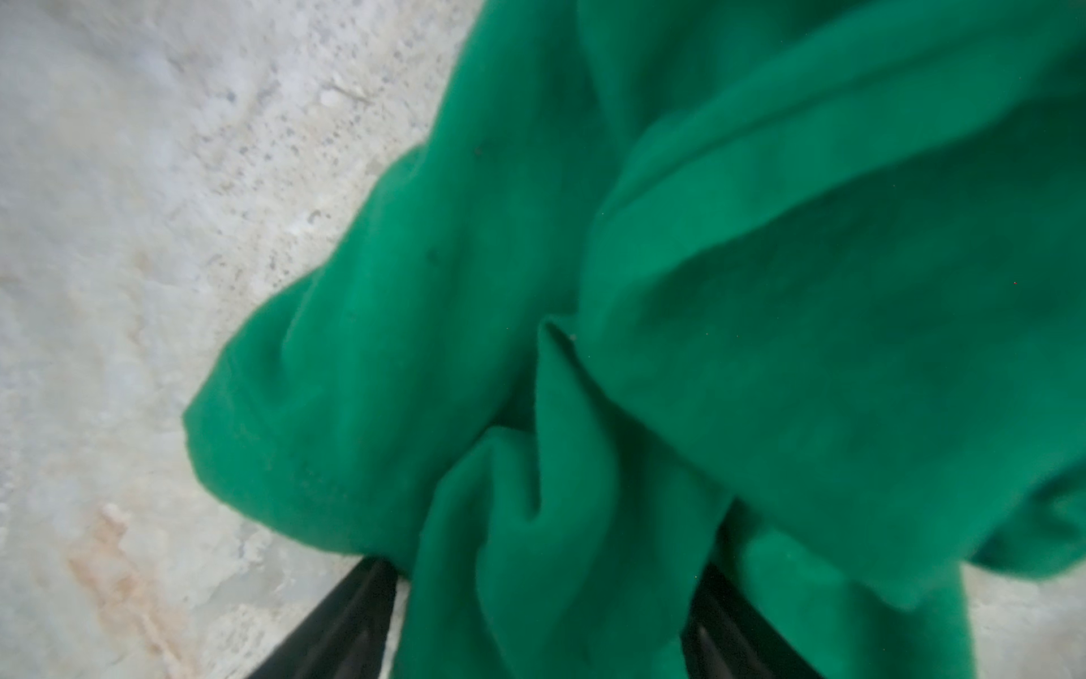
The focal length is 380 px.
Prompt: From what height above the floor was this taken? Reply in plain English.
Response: It's 90 mm up.

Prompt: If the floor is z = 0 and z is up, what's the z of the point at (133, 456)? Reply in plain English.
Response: It's 0 mm up.

